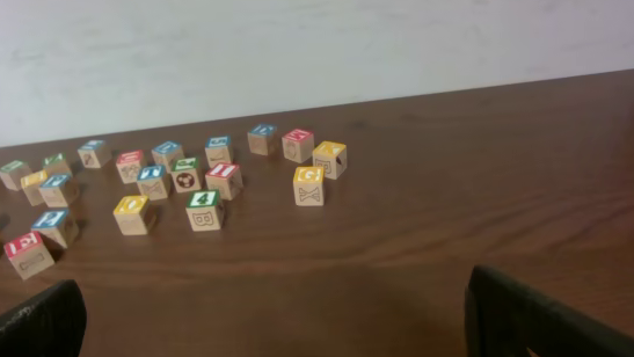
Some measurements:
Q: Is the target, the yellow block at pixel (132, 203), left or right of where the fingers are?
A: left
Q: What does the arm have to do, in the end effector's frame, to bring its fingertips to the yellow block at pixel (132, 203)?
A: 14.2 cm to the left, 12.4 cm down, 27.2 cm forward
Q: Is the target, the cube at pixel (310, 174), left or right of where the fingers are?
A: right
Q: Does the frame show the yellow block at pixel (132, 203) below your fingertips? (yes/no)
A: no
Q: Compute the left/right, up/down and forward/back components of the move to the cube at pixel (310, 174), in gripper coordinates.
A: 4.4 cm to the right, 9.6 cm down, 28.6 cm forward
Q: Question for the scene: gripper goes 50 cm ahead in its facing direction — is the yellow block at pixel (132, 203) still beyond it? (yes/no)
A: no
